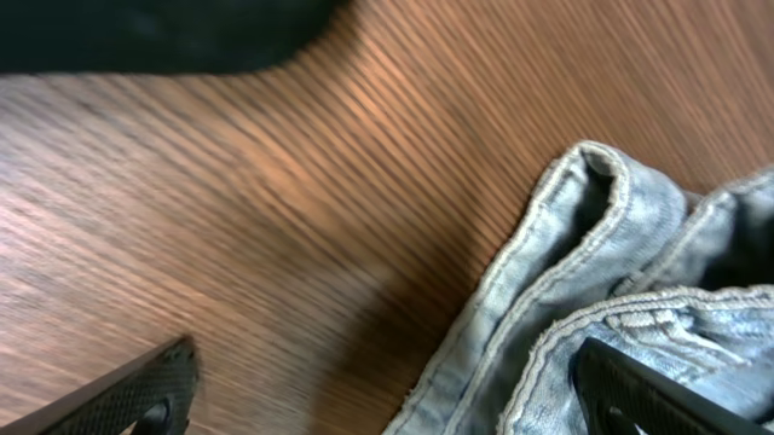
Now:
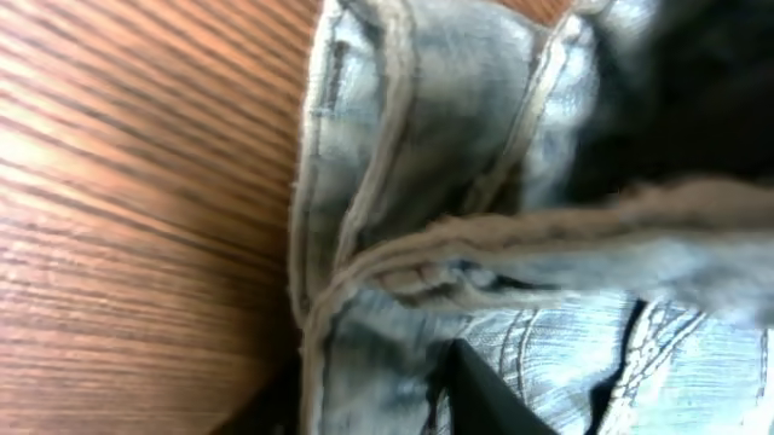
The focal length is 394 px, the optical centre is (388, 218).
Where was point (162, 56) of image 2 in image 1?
[455, 229]
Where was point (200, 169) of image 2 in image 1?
[449, 291]
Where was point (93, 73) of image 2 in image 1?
[423, 234]
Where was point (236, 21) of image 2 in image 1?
[494, 215]
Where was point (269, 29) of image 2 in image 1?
[507, 221]
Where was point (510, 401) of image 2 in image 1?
on the gripper
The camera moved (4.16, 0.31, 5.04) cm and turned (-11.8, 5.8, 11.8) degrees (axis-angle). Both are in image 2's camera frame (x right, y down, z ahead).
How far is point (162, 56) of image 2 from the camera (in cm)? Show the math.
Same point in image 1: (455, 229)
Lens distortion: small
With the camera's turn undone = (455, 229) rotated by (11.8, -5.8, -11.8) degrees = (408, 138)
Disparity in x = 408 - 162 = 246 px
Pixels from centre = 408 - 388 = 20 px
Depth = (focal length * move right - pixels from centre * move ahead) / disparity = (394 * 4.16 - 20 * 5.04) / 246 = (1639.04 - 100.8) / 246 = 1538.24 / 246 = 6.3 cm
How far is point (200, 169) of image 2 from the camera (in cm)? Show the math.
Same point in image 1: (449, 291)
Lens distortion: small
With the camera's turn undone = (449, 291) rotated by (11.8, -5.8, -11.8) degrees = (413, 200)
Disparity in x = 413 - 200 = 213 px
Pixels from centre = 413 - 388 = 25 px
Depth = (focal length * move right - pixels from centre * move ahead) / disparity = (394 * 4.16 - 25 * 5.04) / 213 = (1639.04 - 126) / 213 = 1513.04 / 213 = 7.1 cm
